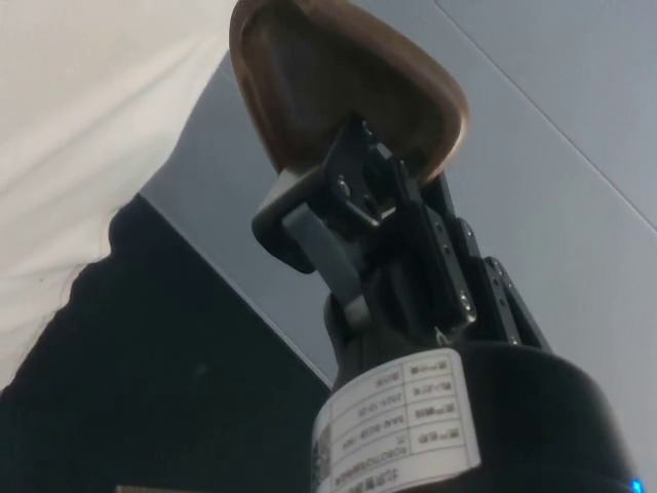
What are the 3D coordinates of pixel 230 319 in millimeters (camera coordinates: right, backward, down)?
(-211, -1320, 132)

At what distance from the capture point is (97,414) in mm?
1259

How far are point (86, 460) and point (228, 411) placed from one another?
291mm

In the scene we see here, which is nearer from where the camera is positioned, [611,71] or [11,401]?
[611,71]

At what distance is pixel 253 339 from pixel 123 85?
0.857 metres

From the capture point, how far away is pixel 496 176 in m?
1.169

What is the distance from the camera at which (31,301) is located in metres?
0.788

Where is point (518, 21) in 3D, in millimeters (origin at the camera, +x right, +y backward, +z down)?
(323, -1079, -405)

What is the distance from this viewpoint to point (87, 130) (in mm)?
524

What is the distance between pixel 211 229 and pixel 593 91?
2.521ft

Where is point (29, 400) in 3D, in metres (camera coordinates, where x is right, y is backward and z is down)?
(-0.606, -1.267, 0.286)

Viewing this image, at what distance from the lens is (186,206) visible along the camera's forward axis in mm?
1323

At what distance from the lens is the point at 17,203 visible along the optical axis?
0.533 meters

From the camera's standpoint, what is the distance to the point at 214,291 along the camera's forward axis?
52.75 inches

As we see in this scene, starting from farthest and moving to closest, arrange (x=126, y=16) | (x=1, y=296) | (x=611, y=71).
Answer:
1. (x=611, y=71)
2. (x=1, y=296)
3. (x=126, y=16)

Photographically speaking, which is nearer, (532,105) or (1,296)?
(1,296)

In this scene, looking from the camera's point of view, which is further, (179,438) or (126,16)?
(179,438)

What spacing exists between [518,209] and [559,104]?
19.8 cm

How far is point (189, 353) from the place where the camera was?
1.295 metres

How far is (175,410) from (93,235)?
0.620m

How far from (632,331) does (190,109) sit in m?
0.890

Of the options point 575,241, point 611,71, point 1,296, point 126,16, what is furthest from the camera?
point 575,241

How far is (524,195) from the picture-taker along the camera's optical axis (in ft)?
3.799
